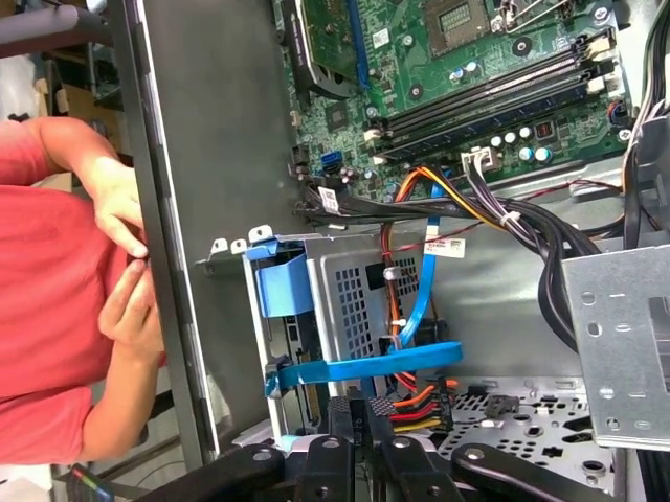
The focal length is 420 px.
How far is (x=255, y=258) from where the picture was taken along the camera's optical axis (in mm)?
217

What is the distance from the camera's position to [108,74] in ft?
6.543

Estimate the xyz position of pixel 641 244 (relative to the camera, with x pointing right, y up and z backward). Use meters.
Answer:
(0.144, 0.005, -0.191)

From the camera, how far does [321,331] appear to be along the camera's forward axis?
21.3 cm

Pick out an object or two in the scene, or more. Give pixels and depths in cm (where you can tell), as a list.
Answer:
- drive cage (361, 298): 24.7 cm
- smooth flat blue data cable (424, 272)

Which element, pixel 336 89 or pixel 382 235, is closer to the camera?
pixel 382 235

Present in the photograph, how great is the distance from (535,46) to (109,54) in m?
2.311

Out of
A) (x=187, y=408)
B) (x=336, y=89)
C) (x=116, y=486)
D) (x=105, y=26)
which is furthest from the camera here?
(x=116, y=486)

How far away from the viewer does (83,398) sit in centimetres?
66.9

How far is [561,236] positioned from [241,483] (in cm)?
18.2

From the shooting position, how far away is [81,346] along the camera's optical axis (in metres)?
0.680

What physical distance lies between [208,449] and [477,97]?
280 mm

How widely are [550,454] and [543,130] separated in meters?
0.186

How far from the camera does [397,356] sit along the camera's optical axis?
169mm

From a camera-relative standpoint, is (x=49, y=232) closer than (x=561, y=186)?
No

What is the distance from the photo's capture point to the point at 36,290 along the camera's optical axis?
63.7 centimetres

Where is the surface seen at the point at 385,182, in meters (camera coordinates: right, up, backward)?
(0.042, 0.058, -0.329)

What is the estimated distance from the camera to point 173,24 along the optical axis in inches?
10.62
